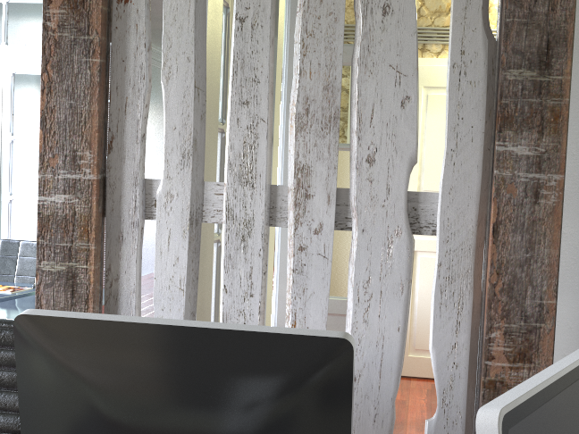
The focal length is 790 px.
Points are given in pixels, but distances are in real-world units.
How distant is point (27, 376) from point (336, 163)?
4.02ft

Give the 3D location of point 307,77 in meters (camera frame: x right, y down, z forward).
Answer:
(0.05, -0.39, 2.19)

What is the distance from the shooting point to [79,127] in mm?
2270

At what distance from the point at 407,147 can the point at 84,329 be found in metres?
1.26

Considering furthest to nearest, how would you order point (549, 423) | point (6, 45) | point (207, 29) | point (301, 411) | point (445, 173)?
point (6, 45) > point (207, 29) > point (445, 173) > point (301, 411) > point (549, 423)

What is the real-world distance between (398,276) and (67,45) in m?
1.14

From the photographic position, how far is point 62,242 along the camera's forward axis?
2295mm

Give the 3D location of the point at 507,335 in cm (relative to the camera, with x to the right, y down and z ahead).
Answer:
(58, 32, 209)

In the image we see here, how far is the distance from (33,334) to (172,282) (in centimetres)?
117

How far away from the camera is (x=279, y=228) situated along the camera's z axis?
4507 mm

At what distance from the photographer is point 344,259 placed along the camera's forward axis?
4.56 metres

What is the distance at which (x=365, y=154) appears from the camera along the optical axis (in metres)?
2.18

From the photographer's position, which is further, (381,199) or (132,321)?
(381,199)

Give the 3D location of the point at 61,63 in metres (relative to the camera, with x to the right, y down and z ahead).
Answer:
(-0.65, -0.44, 2.27)

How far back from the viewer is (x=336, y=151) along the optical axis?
2.19 meters

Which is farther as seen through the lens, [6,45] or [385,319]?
[6,45]

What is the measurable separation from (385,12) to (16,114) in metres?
4.65

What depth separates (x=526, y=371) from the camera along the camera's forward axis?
2.09 meters

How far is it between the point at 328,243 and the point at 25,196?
4.13 meters

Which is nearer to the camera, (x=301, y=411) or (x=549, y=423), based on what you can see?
(x=549, y=423)

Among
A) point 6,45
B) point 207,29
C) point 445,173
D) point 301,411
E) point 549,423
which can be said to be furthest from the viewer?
point 6,45

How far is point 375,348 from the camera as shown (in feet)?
7.20

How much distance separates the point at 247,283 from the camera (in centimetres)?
225
